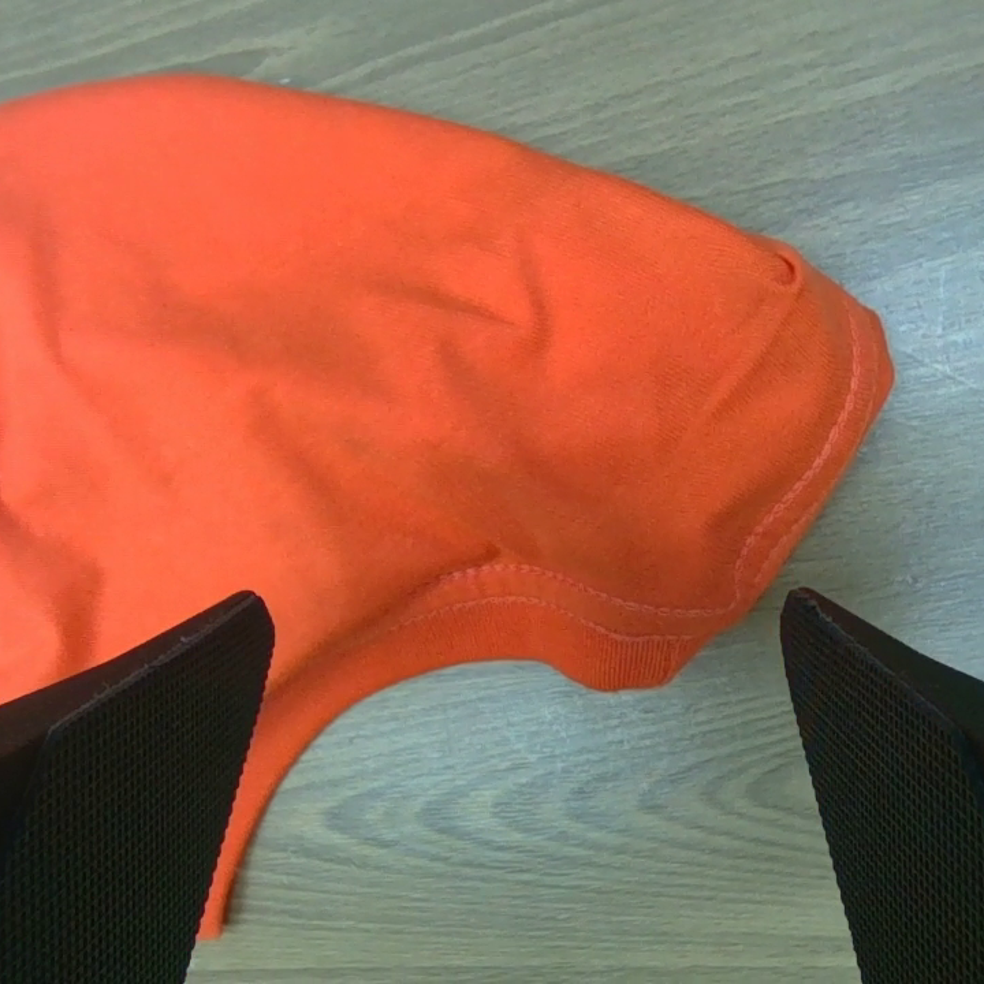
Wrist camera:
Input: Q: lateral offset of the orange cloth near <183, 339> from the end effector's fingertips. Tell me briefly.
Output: About 0.083 meters to the left, I think.
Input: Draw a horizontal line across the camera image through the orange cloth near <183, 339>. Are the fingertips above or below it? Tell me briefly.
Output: In the camera image, the fingertips are below the orange cloth near <183, 339>.
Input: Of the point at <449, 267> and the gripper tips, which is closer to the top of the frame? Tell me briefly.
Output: The point at <449, 267> is nearer the top of the frame than the gripper tips.
